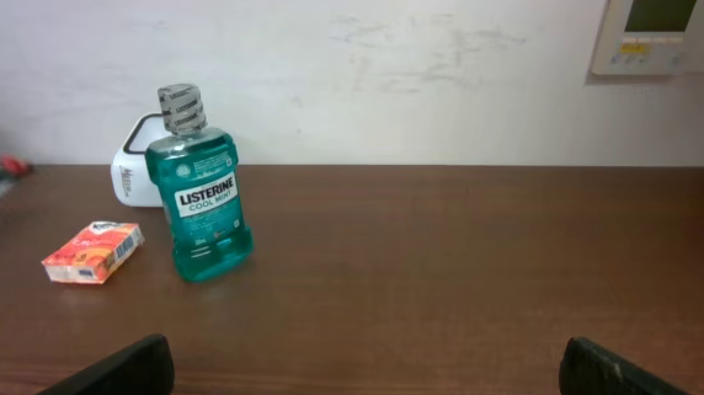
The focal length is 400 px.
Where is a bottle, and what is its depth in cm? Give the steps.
Location: (191, 158)
Opposite edges: (170, 85), (224, 270)
Span in pixels = sqrt((224 - 170)^2 + (270 - 85)^2) = 193 px
Real span ≈ 17.4 cm
Depth = focal length * real span / span in pixels = 400 * 17.4 / 193 = 36.1 cm
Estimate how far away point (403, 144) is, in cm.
65.0
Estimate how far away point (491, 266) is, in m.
0.413
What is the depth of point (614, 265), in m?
0.419
